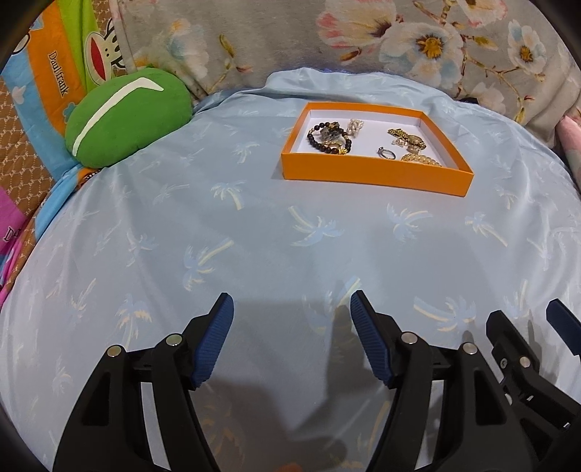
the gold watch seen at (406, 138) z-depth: 27.1 cm.
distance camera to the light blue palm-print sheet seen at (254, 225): 18.7 cm.
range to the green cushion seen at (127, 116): 35.2 cm.
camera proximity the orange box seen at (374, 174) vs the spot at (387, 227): The spot at (387, 227).
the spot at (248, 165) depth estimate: 25.9 cm.
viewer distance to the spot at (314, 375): 10.4 cm.
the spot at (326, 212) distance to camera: 19.0 cm.
